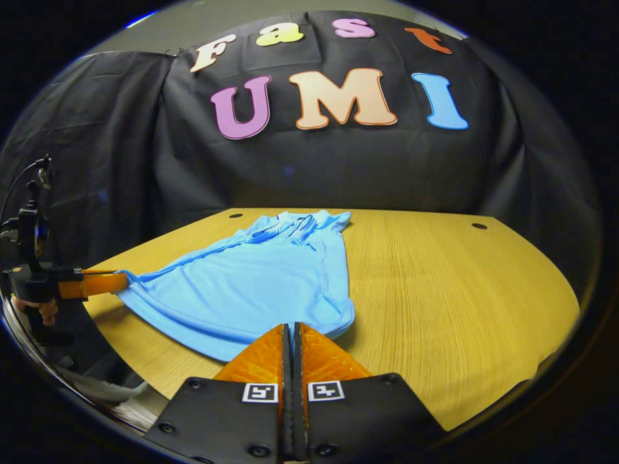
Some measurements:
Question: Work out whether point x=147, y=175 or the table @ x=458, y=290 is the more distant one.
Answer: Point x=147, y=175

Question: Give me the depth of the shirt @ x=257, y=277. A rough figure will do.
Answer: 31 cm

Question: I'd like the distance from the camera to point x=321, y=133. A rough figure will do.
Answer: 65 cm

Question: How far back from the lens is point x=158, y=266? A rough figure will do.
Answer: 35 cm

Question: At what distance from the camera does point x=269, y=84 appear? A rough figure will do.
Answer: 59 cm

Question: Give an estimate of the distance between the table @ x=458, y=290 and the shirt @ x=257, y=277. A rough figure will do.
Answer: 31 cm

